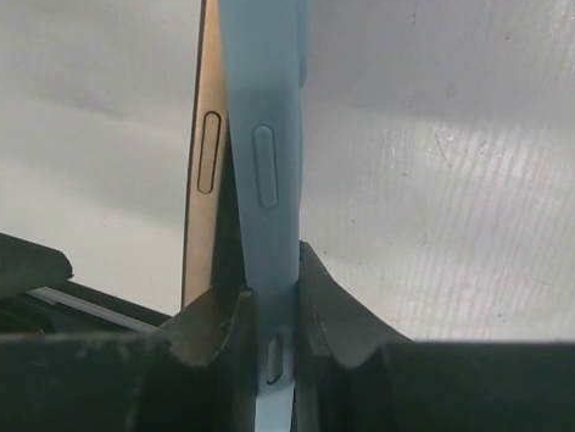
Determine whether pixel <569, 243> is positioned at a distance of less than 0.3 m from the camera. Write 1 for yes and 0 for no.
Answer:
1
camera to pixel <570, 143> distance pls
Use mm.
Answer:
173 mm
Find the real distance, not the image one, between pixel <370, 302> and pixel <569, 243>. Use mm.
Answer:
95 mm
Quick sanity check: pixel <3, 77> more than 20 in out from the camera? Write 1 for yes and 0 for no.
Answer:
0
